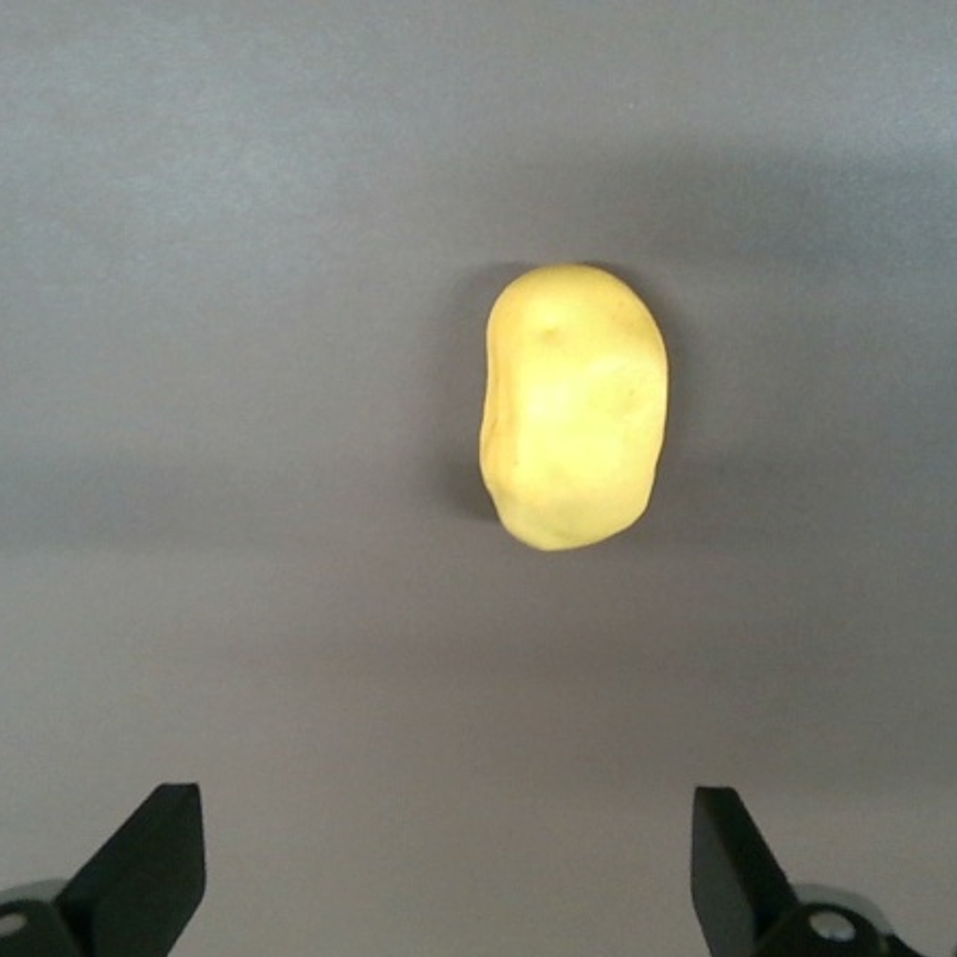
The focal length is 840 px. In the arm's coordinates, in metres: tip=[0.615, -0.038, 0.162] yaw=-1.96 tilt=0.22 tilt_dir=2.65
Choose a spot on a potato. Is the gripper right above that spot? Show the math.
Potato: at (573, 424)
Where the gripper would land: (482, 562)
Error right in the image ~ 0.030 m
Error up in the image ~ 0.062 m
Image right, in the arm's axes = (cos(yaw), sin(yaw)) = (cos(-1.96), sin(-1.96)) = (-0.379, -0.925)
Image up, in the arm's axes = (-sin(yaw), cos(yaw)) = (0.925, -0.379)
Move = error right * image right + error up * image up = 0.030 * (-0.379, -0.925) + 0.062 * (0.925, -0.379) = (0.046, -0.051) m
Target = tip + move = (0.615, -0.038) + (0.046, -0.051) = (0.661, -0.089) m
Distance to move = sqrt(0.046**2 + (-0.051)**2) = 0.069 m
Lined up (within 0.02 m)? 0.069 >= 0.02, so no
